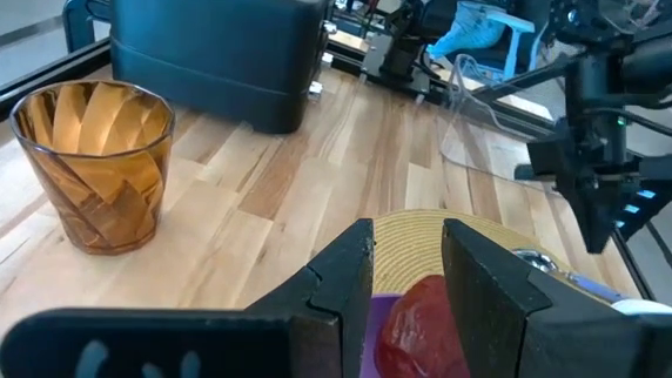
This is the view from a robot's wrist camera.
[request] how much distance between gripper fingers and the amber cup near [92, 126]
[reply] Roughly 302mm.
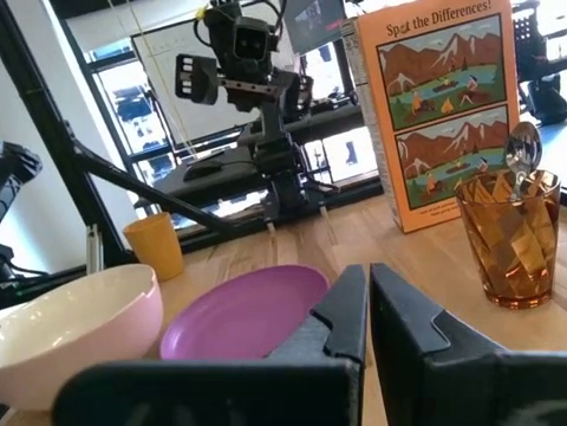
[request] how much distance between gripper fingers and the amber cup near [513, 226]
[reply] Roughly 256mm.
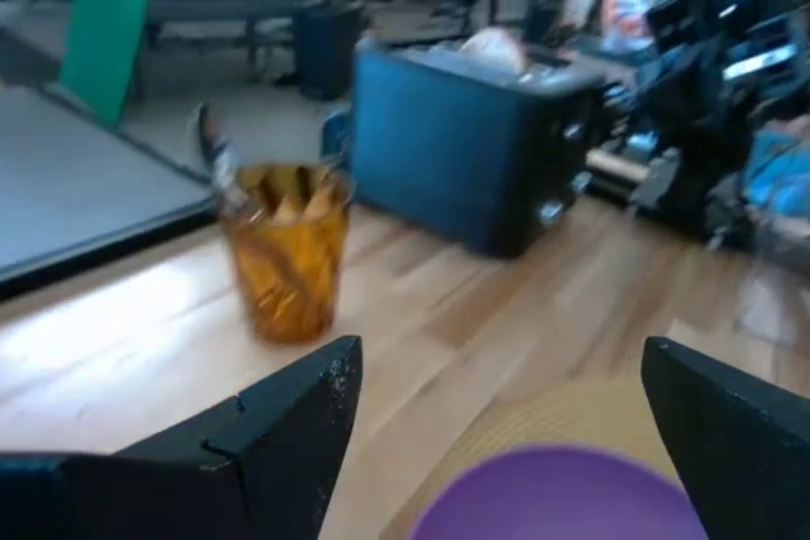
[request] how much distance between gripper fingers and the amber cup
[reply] Roughly 231mm.
